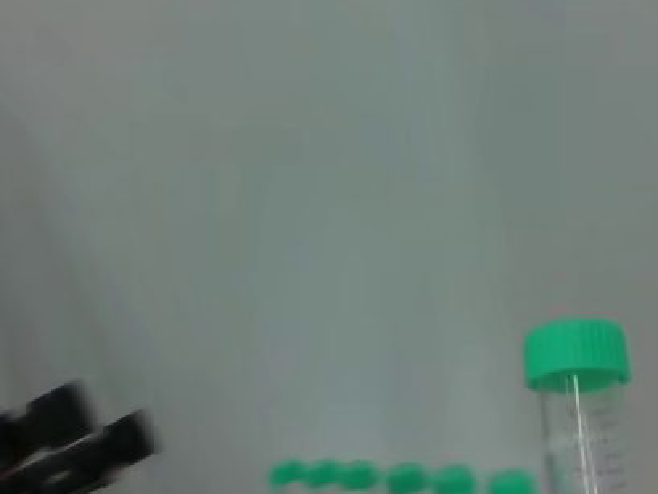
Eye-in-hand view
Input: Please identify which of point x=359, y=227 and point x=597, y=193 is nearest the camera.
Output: Pretty sure it's point x=597, y=193.
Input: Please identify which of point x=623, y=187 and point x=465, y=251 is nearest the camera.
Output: Pretty sure it's point x=623, y=187.
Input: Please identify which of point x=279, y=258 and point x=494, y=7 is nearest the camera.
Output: Pretty sure it's point x=494, y=7.
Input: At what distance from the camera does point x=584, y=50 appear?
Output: Approximately 21.7 inches.
